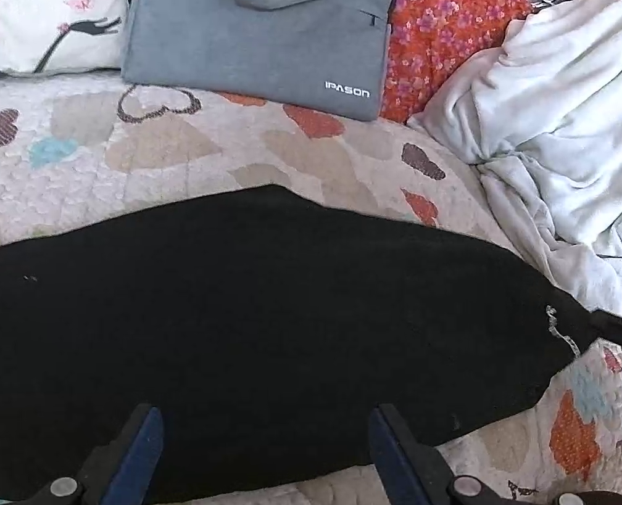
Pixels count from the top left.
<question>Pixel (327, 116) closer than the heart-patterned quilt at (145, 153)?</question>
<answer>No</answer>
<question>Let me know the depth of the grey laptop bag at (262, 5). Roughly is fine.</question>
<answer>443 mm</answer>
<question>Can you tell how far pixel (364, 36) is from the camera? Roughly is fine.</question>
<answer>523 mm</answer>
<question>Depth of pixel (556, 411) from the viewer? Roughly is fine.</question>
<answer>285 mm</answer>
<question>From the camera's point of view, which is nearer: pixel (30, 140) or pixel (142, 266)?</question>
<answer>Pixel (142, 266)</answer>
